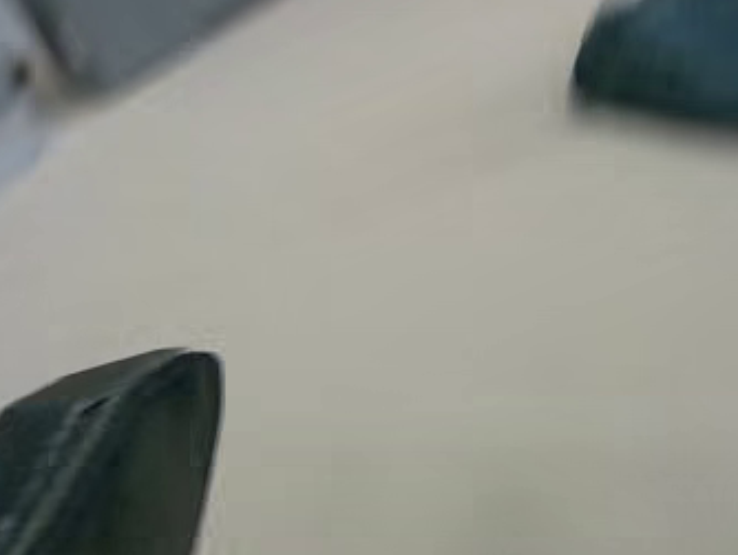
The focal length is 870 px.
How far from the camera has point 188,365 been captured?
0.294ft

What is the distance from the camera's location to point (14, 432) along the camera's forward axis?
7.2 cm

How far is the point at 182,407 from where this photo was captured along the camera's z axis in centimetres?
8.6

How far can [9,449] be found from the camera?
7.0 cm

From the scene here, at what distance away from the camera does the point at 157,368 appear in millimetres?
84

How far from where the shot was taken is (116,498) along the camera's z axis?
6.9cm

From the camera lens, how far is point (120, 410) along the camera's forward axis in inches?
2.89

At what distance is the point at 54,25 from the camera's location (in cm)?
53.0
